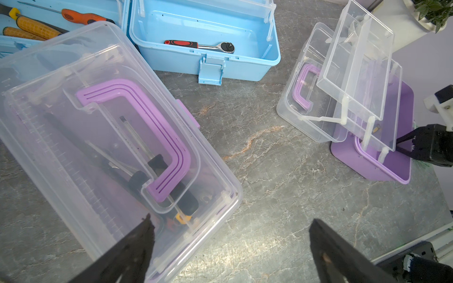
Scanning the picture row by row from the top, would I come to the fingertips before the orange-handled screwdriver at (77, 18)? No.
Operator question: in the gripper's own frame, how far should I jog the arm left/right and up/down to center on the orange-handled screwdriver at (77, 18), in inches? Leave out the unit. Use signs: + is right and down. [-10.5, -5.6]
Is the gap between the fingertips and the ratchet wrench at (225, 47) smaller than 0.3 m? No.
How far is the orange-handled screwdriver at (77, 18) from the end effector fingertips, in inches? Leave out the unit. 16.2
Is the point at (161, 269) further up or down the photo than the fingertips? Down.
